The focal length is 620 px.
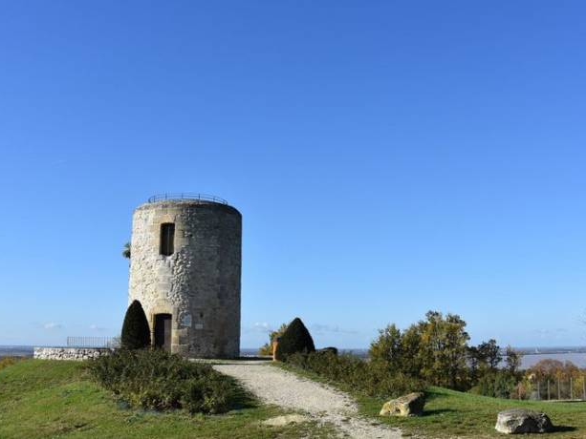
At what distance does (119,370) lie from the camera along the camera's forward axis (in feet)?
65.0

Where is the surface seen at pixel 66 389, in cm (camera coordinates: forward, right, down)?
(1999, -731, 551)

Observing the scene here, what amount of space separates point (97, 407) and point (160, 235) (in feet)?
43.2

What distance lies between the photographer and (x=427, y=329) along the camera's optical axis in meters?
41.1

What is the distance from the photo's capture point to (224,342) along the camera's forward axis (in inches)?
1160

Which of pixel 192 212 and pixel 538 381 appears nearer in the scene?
pixel 192 212

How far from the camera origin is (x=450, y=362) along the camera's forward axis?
40.2 metres

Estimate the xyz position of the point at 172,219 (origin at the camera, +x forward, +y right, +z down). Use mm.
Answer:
(29271, -5675, 28)

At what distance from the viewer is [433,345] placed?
40840 millimetres

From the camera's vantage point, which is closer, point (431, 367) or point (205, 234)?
point (205, 234)

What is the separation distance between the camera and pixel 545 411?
52.1ft

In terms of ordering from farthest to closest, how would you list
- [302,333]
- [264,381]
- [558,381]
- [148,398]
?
[558,381] → [302,333] → [264,381] → [148,398]

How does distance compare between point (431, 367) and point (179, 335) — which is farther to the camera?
point (431, 367)

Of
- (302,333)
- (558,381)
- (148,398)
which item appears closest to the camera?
(148,398)

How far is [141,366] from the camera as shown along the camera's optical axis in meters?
19.3

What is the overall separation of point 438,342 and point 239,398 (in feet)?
85.8

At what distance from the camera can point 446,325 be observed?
40.8m

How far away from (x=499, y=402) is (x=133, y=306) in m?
15.7

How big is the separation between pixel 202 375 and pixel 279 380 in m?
3.23

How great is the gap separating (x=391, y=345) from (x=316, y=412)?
26.4 m

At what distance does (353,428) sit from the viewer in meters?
13.9

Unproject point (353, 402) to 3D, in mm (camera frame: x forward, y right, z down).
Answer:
(17122, 1648, 5021)

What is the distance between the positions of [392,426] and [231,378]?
767 cm
